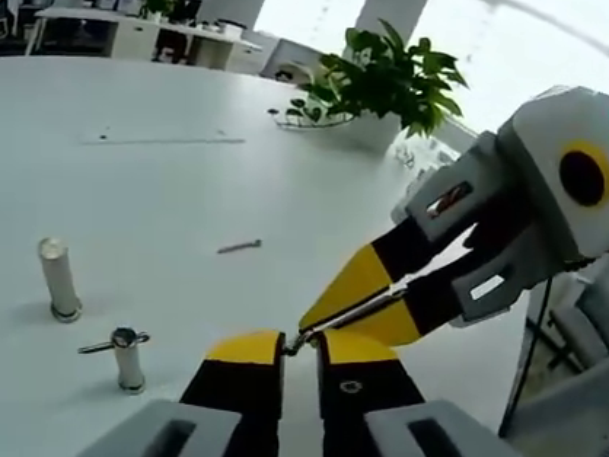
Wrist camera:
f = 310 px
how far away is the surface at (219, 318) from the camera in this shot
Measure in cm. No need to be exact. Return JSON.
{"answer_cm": 24}
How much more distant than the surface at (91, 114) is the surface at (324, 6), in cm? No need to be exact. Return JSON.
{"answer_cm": 254}
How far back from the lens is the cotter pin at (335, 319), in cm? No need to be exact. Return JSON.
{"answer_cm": 13}
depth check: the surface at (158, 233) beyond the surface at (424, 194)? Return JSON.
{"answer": true}
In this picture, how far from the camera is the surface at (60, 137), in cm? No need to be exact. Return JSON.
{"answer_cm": 32}
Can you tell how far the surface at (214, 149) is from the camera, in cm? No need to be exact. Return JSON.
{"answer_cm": 48}
